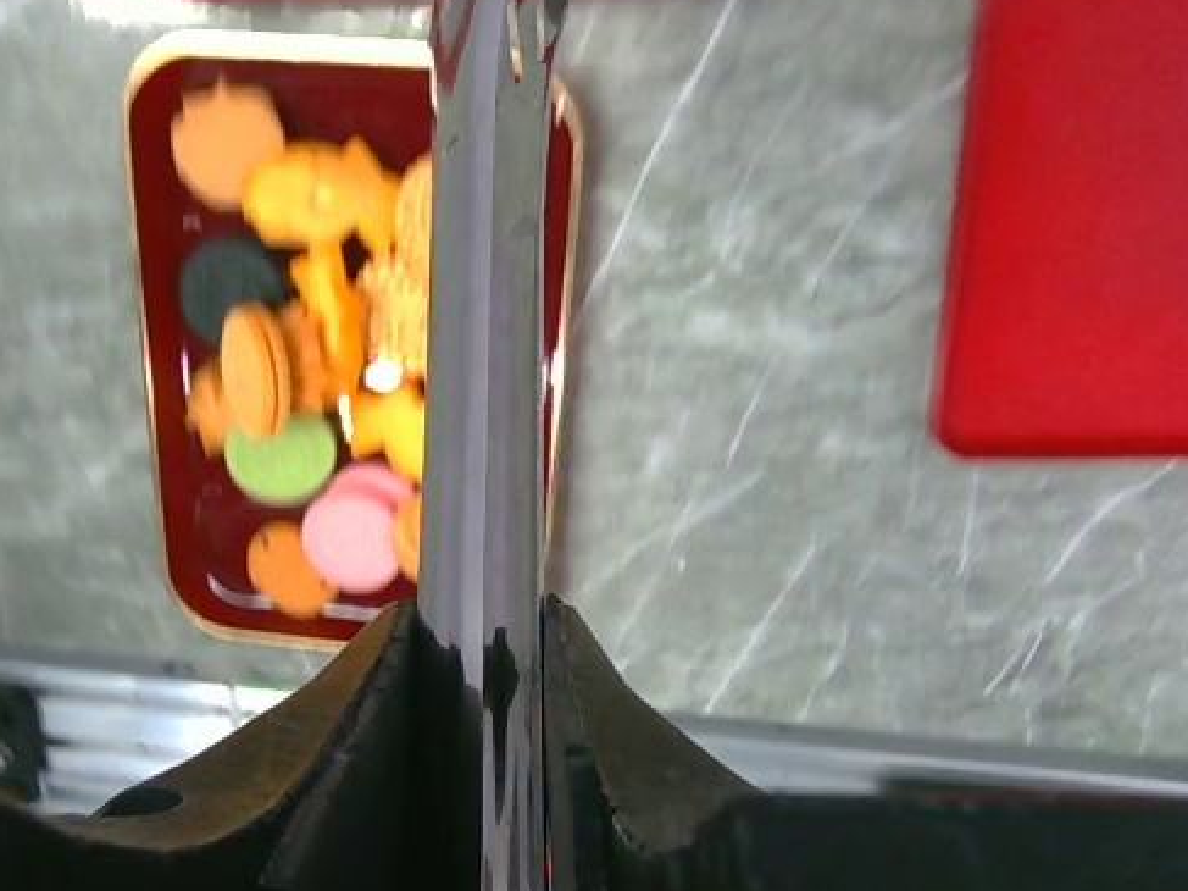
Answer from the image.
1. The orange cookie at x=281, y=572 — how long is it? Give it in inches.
Around 1.7 in.
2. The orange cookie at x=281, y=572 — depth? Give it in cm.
Around 41.9 cm.
